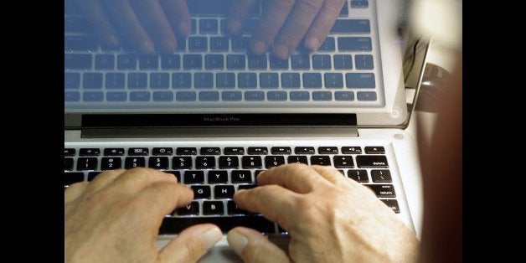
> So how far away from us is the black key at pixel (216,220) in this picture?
The black key at pixel (216,220) appears at a camera distance of 534 millimeters.
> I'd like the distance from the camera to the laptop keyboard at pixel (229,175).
The laptop keyboard at pixel (229,175) is at a depth of 564 millimeters.
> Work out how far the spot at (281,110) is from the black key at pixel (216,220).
The segment joining the spot at (281,110) and the black key at pixel (216,220) has a length of 123 millimeters.
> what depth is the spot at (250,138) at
The spot at (250,138) has a depth from the camera of 597 millimeters.
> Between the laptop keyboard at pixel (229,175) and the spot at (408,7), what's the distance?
Measured point to point, the laptop keyboard at pixel (229,175) and the spot at (408,7) are 224 millimeters apart.
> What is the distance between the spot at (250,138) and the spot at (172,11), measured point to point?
The distance separating the spot at (250,138) and the spot at (172,11) is roughly 125 millimeters.
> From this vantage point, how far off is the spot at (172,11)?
Seen from the camera, the spot at (172,11) lies at a depth of 592 millimeters.
